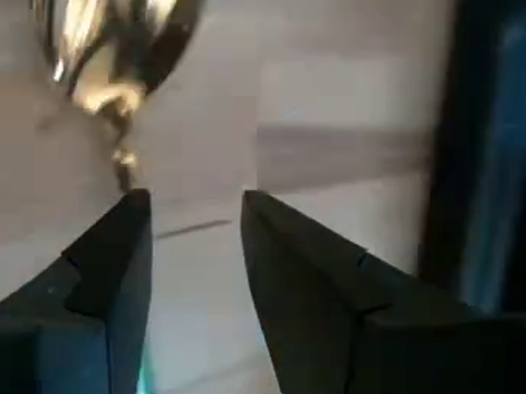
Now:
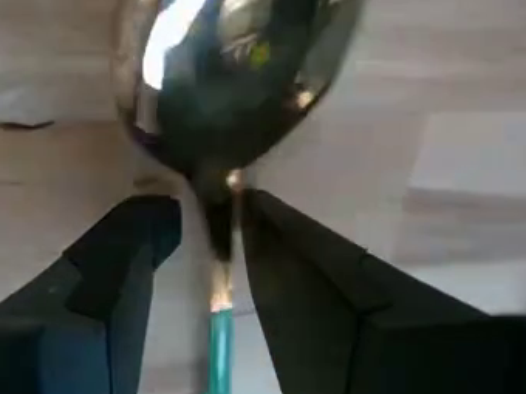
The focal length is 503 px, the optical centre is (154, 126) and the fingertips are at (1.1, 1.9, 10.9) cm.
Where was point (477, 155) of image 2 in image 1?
[307, 95]
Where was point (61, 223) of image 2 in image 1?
out of view
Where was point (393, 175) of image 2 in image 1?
[246, 114]
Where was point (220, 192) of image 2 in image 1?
[117, 129]
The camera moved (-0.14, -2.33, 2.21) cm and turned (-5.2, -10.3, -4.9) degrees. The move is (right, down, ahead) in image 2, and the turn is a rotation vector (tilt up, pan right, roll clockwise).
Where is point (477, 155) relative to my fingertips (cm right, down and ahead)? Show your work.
In image 1: (307, 95)
Lens distortion: small
With the camera's turn undone = (307, 95) rotated by (5.2, 10.3, 4.9) degrees = (419, 63)
Disparity in y = 63 − 155 = -92 px
Pixels from centre = 63 − 126 = -63 px
Depth = (focal length × move down − pixels from centre × move ahead) ÷ disparity = (503 × (-2.33) − (-63) × 2.21) ÷ (-92) = (-1171.99 − (-139.23)) ÷ (-92) = -1032.76 ÷ (-92) = 11.2 cm
Right of the camera = (x − centre x) × depth ÷ focal length = (477 − 154) × 11.2 ÷ 503 = 7.2 cm
Down from the camera = (y − centre y) × depth ÷ focal length = (155 − 126) × 11.2 ÷ 503 = 0.6 cm
From the fingertips = (right, down, depth) − fingertips = (7.2, 0.6, 11.2) − (1.1, 1.9, 10.9) = (6.1, -1.3, 0.3) cm
Between the fingers? no
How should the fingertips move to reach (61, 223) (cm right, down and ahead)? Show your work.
In image 1: out of view, so can't triangulate
Depth ≈ 9.6 cm
Right of the camera = (x − centre x) × depth ÷ focal length = (61 − 154) × 9.6 ÷ 503 = -1.8 cm
Down from the camera = (y − centre y) × depth ÷ focal length = (223 − 126) × 9.6 ÷ 503 = 1.9 cm
From the fingertips = (right, down, depth) − fingertips = (-1.8, 1.9, 9.6) − (1.1, 1.9, 10.9) = (-2.9, 0.0, -1.3) cm
Between the fingers? maybe
